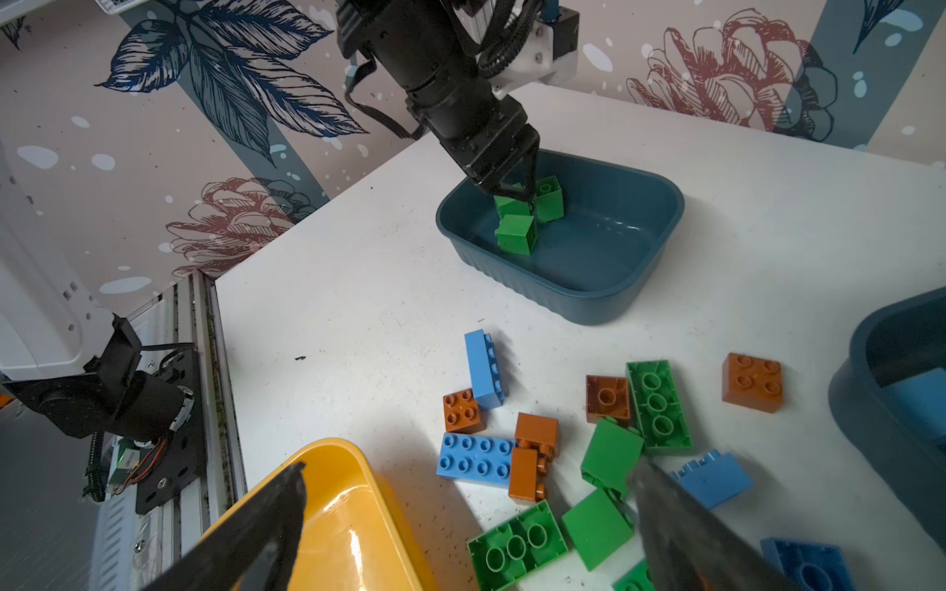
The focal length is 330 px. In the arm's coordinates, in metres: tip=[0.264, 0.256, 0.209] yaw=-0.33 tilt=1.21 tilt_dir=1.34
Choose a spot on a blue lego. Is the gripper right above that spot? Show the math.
Blue lego: pixel (714, 478)
Spot straight below the gripper: (542, 550)
Error right in the image ≈ 0.115 m
Error up in the image ≈ 0.028 m
Image right, in the arm's axes = (cos(yaw), sin(yaw)) = (cos(-0.33), sin(-0.33)) = (0.946, -0.324)
Image up, in the arm's axes = (-sin(yaw), cos(yaw)) = (0.324, 0.946)
Move = error right × image right + error up × image up = 0.115 × (0.946, -0.324) + 0.028 × (0.324, 0.946) = (0.118, -0.011) m
Target = tip + move = (0.264, 0.256) + (0.118, -0.011) = (0.382, 0.245) m
Length of the move = √(0.118² + (-0.011)²) = 0.119 m
Lined up (within 0.02 m)? 0.119 ≥ 0.02, so no
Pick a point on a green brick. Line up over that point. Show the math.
Green brick: pixel (523, 544)
Spot straight below the gripper: (542, 550)
Error right in the image ≈ -0.012 m
Error up in the image ≈ 0.003 m
Image right, in the arm's axes = (cos(yaw), sin(yaw)) = (cos(-0.33), sin(-0.33)) = (0.946, -0.324)
Image up, in the arm's axes = (-sin(yaw), cos(yaw)) = (0.324, 0.946)
Move = error right × image right + error up × image up = -0.012 × (0.946, -0.324) + 0.003 × (0.324, 0.946) = (-0.010, 0.007) m
Target = tip + move = (0.264, 0.256) + (-0.010, 0.007) = (0.254, 0.263) m
Length of the move = √((-0.010)² + 0.007²) = 0.012 m
Lined up to begin with (within 0.02 m)? 0.012 < 0.02, so yes
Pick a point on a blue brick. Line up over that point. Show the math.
Blue brick: pixel (474, 458)
Spot straight below the gripper: (542, 550)
Error right in the image ≈ -0.045 m
Error up in the image ≈ 0.057 m
Image right, in the arm's axes = (cos(yaw), sin(yaw)) = (cos(-0.33), sin(-0.33)) = (0.946, -0.324)
Image up, in the arm's axes = (-sin(yaw), cos(yaw)) = (0.324, 0.946)
Move = error right × image right + error up × image up = -0.045 × (0.946, -0.324) + 0.057 × (0.324, 0.946) = (-0.024, 0.069) m
Target = tip + move = (0.264, 0.256) + (-0.024, 0.069) = (0.240, 0.325) m
Length of the move = √((-0.024)² + 0.069²) = 0.073 m
Lined up to begin with (within 0.02 m)? 0.073 ≥ 0.02, so no
